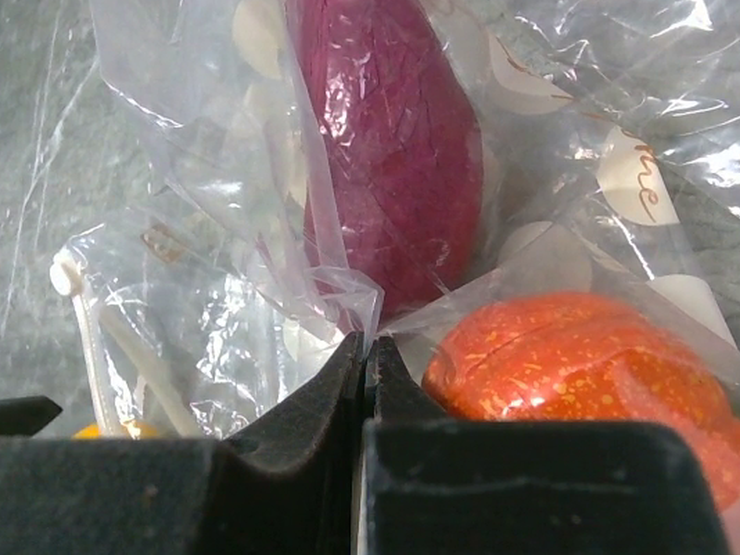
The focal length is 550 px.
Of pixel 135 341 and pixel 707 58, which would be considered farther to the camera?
pixel 135 341

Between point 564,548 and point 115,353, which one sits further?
point 115,353

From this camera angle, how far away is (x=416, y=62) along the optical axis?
13.1 centimetres

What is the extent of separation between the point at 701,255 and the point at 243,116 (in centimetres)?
20.3

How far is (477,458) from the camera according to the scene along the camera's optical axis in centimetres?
3.3

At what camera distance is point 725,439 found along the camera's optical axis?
3.84 inches

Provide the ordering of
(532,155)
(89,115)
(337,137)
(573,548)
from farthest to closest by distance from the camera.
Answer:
(89,115) → (532,155) → (337,137) → (573,548)

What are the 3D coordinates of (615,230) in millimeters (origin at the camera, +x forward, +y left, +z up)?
(143, -66, 13)

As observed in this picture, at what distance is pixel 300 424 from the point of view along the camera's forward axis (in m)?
0.084

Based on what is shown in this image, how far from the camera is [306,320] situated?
0.720ft

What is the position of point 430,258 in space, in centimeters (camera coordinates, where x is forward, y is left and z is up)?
(14.4, -1.6, 0.5)

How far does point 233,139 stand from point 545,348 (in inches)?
7.89

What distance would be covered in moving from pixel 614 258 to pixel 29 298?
385 mm

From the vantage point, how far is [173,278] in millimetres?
268

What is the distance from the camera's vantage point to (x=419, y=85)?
131mm

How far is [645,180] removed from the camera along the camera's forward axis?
137 millimetres

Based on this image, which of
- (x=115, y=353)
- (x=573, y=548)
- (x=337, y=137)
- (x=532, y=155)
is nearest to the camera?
(x=573, y=548)

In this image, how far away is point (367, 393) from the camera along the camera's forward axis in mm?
106

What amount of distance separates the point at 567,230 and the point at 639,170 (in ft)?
0.079

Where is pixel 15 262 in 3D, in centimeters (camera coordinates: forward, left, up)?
(39.7, 25.3, 1.1)

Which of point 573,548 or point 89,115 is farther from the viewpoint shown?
point 89,115

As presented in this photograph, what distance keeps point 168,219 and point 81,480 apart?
10.39 inches

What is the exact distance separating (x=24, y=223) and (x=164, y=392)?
0.213 metres
